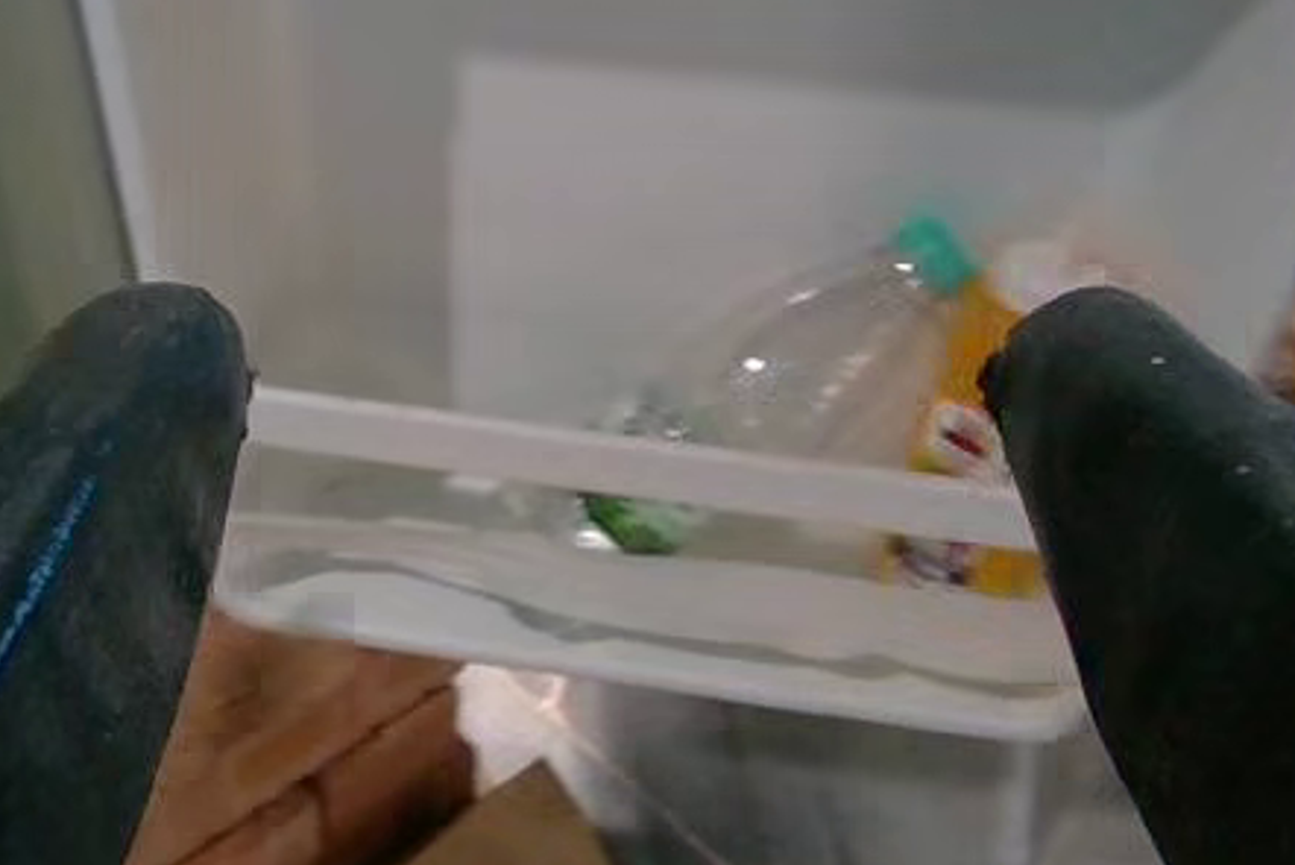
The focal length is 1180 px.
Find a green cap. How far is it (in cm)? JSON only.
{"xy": [930, 244], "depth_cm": 38.5}
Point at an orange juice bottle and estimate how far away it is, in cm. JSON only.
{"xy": [956, 444], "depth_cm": 39.1}
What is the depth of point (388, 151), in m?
0.422
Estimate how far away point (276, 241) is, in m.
0.432
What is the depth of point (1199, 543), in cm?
7.3
